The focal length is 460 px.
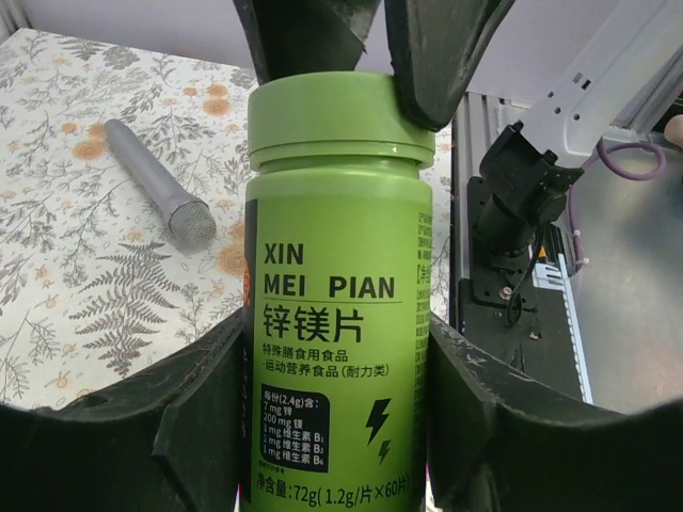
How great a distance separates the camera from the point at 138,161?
54.5cm

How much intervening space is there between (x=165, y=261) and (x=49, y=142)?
258 millimetres

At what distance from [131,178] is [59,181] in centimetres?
8.3

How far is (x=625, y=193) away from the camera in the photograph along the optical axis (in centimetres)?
64.7

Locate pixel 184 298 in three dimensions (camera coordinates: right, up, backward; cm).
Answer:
(-16.2, -4.4, -47.1)

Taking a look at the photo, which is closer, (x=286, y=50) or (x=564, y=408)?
(x=564, y=408)

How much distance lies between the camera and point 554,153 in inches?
16.47

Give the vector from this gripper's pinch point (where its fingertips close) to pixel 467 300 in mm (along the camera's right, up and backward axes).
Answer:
(141, -28, -353)

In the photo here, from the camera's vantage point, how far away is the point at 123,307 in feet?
1.500

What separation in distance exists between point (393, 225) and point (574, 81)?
1.265 feet

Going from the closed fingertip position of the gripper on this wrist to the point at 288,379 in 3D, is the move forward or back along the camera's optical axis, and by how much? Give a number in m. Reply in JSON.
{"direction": "back", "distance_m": 0.049}

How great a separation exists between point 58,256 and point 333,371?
490mm

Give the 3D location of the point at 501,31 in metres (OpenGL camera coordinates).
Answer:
(0.238, 0.334, -0.682)

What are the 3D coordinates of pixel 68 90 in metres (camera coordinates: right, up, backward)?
(-0.393, 0.239, -0.658)

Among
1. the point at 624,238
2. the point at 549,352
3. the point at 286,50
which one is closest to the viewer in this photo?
the point at 286,50

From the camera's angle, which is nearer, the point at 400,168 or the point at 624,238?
the point at 400,168

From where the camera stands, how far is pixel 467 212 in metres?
0.578

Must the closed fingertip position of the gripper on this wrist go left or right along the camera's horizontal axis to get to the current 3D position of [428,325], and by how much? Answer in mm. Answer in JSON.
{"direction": "right", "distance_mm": 24}

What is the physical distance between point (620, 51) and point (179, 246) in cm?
45.7

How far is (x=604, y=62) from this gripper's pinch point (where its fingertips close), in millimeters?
369

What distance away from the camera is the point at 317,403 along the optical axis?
0.099 metres

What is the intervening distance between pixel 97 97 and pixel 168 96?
9.7 cm

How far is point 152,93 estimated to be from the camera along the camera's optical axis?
67.1 centimetres

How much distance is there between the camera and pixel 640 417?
0.133 feet

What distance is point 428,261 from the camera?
113 mm

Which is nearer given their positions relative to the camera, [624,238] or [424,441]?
[424,441]

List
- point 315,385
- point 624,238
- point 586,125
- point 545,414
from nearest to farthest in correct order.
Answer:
point 545,414 < point 315,385 < point 586,125 < point 624,238
